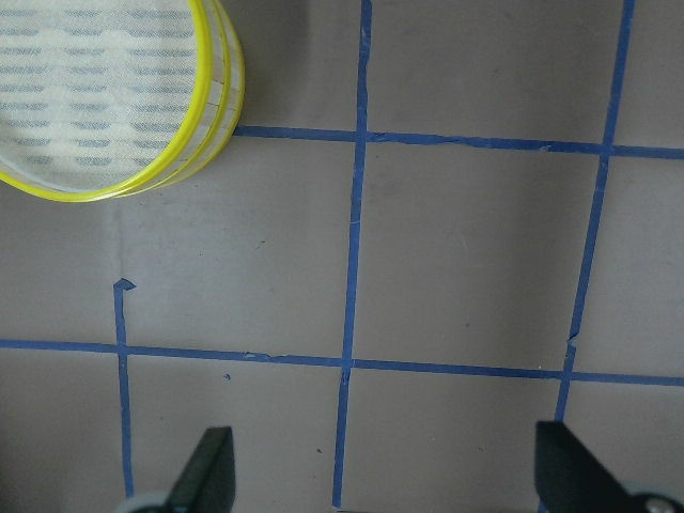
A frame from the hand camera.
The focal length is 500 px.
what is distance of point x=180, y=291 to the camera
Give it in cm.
52.5 centimeters

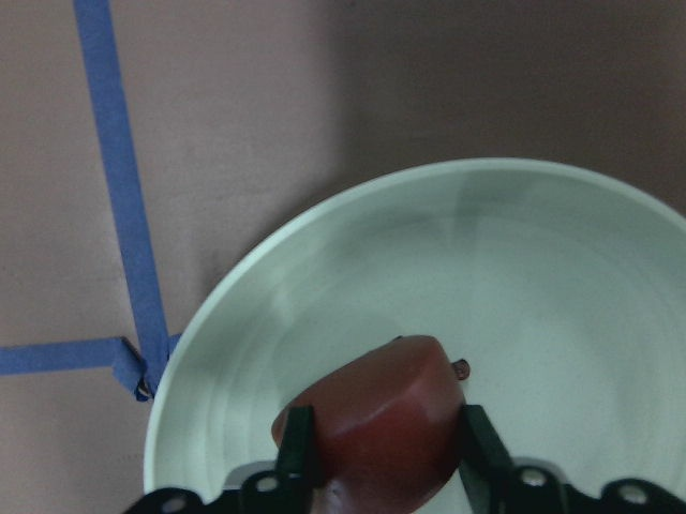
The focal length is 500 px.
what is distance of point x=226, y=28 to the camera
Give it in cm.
14.6 centimeters

